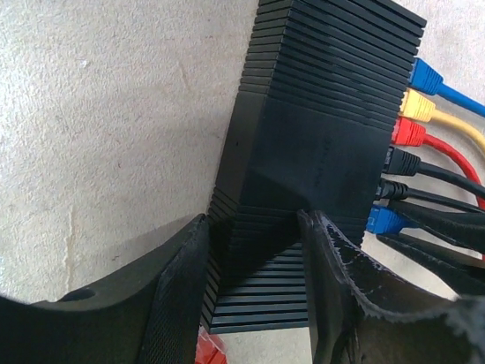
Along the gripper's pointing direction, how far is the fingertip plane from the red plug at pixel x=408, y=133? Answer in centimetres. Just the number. 4.7
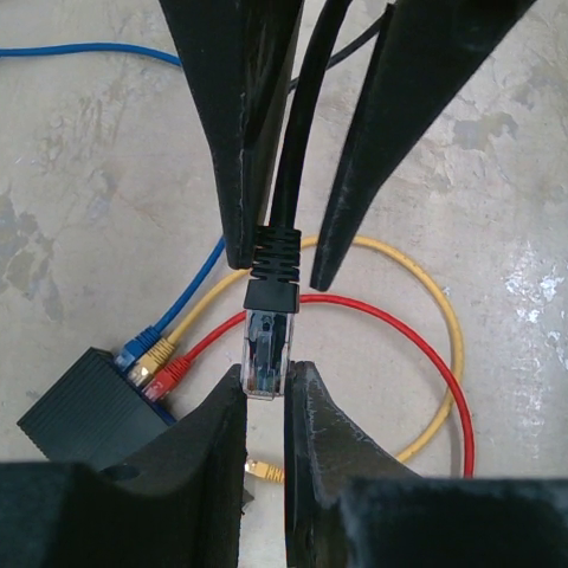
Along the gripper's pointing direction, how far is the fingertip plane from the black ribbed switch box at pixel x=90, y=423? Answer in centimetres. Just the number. 6.5
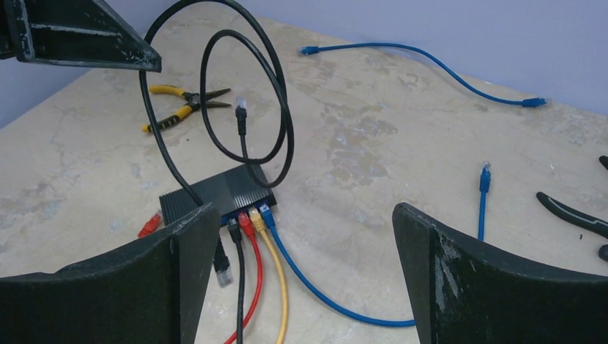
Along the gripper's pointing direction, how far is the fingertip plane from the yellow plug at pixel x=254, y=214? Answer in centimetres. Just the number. 15.4
